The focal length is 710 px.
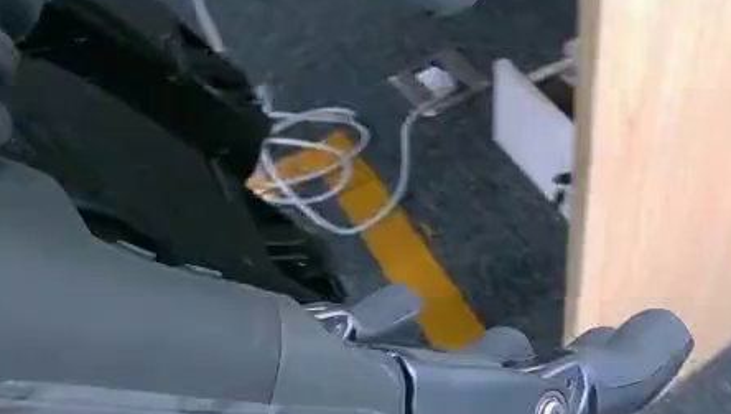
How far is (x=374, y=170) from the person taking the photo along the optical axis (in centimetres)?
102.2

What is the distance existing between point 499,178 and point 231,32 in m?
0.567

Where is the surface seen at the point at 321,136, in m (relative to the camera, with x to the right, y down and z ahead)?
(-0.059, -0.106, 1.072)

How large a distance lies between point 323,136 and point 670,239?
2.151 feet

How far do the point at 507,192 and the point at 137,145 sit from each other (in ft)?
2.274

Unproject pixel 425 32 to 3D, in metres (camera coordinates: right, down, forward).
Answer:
(0.106, -0.303, 1.220)

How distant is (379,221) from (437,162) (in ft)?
0.426

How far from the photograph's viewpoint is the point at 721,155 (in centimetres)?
44.4

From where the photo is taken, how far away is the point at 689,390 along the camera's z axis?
2.499 feet

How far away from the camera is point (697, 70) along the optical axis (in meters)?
0.357

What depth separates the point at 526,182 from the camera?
97.7 centimetres

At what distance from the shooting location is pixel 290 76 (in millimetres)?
1169

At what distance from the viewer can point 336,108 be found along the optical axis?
1.109 m

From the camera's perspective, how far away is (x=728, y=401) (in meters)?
0.747

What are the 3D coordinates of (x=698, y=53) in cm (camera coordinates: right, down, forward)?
(17.6, -8.1, 34.9)

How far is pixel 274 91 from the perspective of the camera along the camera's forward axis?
1147 millimetres
